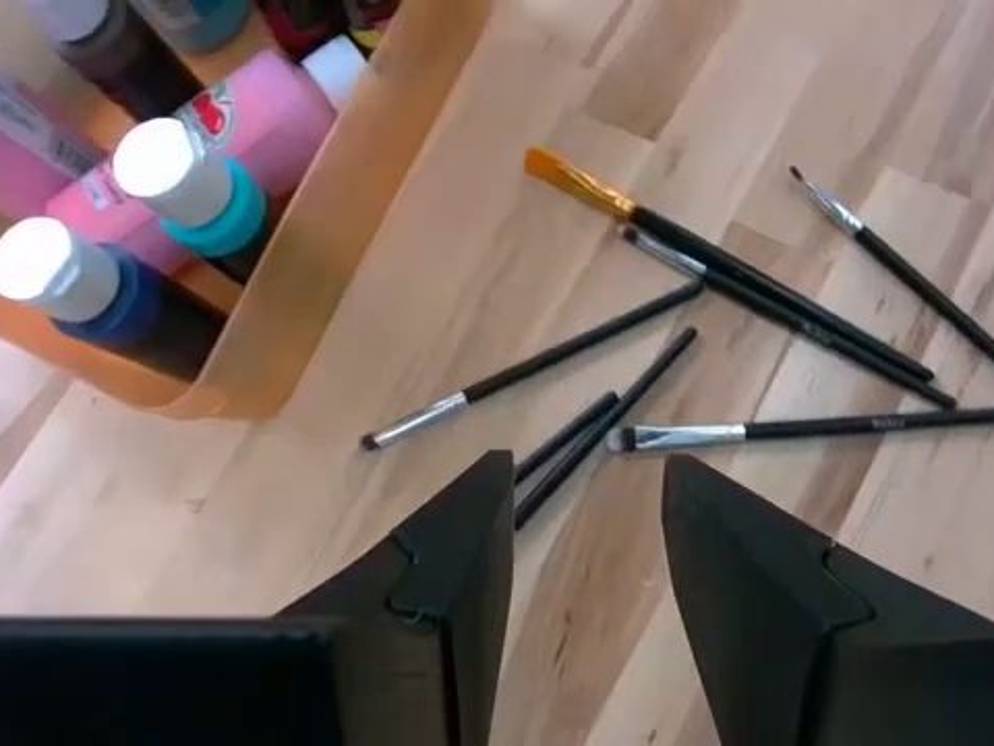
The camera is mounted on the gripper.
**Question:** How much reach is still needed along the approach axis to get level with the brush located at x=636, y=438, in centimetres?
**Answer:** Around 13.5 cm to go.

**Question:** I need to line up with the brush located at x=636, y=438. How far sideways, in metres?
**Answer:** 0.030 m to the right, more or less.

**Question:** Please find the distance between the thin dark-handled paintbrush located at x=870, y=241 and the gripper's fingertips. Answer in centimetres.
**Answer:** It measures 21.1 cm.

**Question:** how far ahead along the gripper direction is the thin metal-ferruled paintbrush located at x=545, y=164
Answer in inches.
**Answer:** Something like 8.1 in.

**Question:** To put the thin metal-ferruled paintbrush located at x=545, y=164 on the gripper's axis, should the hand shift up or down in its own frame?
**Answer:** You'd move up.

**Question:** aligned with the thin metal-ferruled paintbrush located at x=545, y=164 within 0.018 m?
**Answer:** nope

